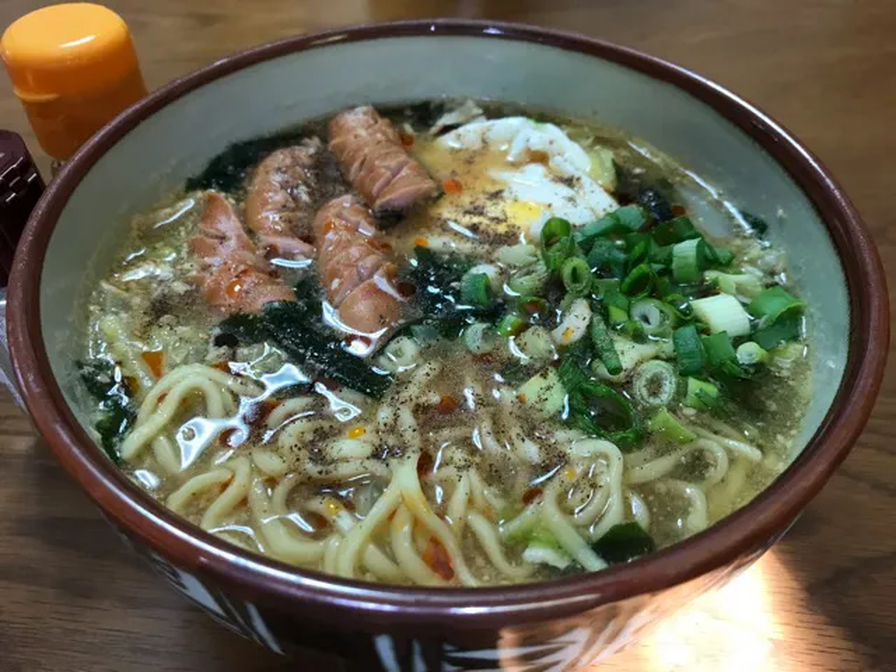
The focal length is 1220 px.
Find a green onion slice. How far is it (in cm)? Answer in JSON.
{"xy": [723, 314], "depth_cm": 29.5}
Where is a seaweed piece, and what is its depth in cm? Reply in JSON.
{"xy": [307, 340], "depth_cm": 29.5}
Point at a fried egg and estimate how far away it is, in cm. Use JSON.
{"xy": [511, 179], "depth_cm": 34.3}
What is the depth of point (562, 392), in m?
0.283
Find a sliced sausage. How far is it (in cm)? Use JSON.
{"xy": [356, 268], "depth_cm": 30.7}
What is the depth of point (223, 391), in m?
0.282
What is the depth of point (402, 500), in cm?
26.1
